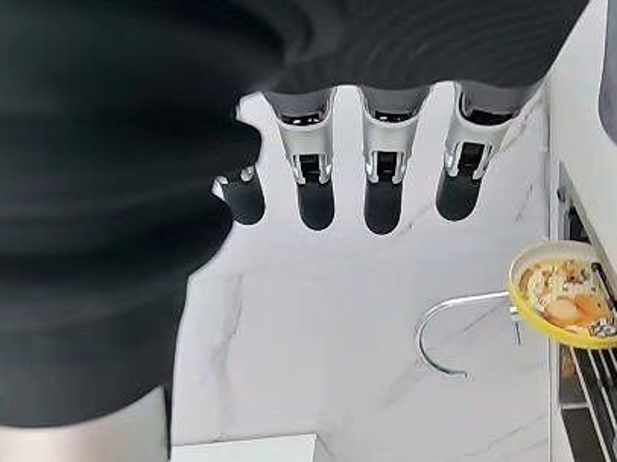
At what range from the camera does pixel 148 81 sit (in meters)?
0.053

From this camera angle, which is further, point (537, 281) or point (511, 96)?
point (537, 281)

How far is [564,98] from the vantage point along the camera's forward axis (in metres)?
0.699

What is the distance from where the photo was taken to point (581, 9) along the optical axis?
80 mm

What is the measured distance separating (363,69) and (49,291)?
61 mm

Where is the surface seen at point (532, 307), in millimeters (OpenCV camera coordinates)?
(284, 97, 586)

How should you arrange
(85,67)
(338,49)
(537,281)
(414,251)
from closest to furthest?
1. (85,67)
2. (338,49)
3. (537,281)
4. (414,251)

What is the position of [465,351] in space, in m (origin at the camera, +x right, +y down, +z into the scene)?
(0.377, 0.291, 1.109)

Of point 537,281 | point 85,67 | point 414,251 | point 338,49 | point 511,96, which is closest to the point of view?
point 85,67

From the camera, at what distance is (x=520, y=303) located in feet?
1.943

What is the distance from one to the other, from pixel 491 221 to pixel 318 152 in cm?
77.4

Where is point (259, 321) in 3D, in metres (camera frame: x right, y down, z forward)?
(-0.118, 0.216, 1.128)

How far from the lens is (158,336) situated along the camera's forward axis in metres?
0.066

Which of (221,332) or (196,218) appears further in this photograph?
(221,332)

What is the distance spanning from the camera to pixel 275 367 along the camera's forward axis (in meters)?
1.236

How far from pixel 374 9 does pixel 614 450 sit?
0.680 meters

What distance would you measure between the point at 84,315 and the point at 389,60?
0.062 meters

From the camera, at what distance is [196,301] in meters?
1.116

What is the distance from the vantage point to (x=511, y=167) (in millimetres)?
791

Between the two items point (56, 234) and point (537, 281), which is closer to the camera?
point (56, 234)

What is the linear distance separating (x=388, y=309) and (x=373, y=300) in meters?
0.045

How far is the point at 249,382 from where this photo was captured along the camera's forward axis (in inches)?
51.00

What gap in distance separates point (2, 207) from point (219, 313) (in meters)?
1.115
